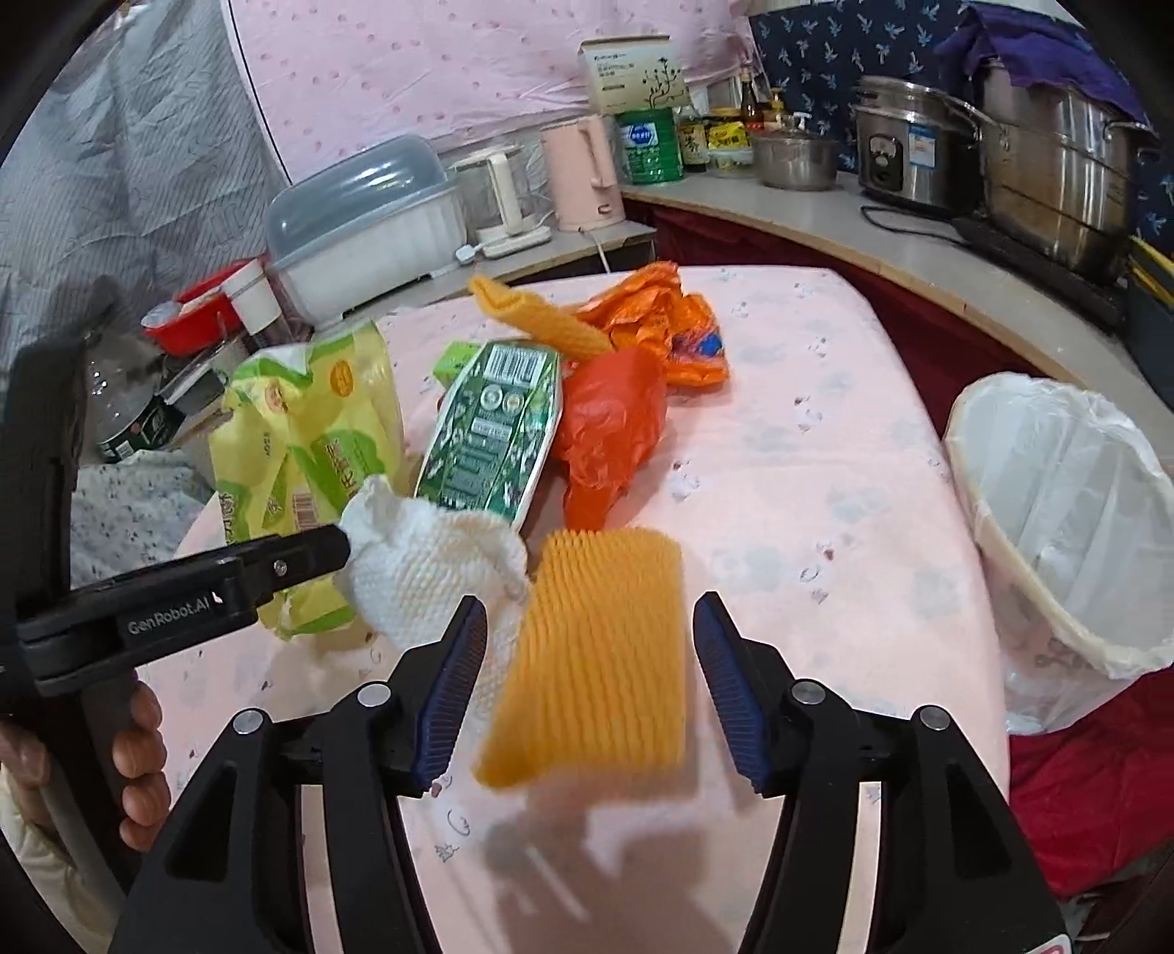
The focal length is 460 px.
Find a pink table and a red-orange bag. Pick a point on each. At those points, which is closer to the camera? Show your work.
Pink table: pixel (793, 470), depth ≈ 24.2 cm
Red-orange bag: pixel (610, 426), depth ≈ 21.9 cm
Depths: 21.9 < 24.2
Closer to the camera: red-orange bag
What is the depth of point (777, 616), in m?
0.186
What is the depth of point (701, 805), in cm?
13.7
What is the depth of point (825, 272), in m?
0.437
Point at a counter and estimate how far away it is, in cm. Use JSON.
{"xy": [881, 221], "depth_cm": 48.2}
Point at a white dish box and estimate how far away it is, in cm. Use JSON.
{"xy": [367, 221], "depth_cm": 63.7}
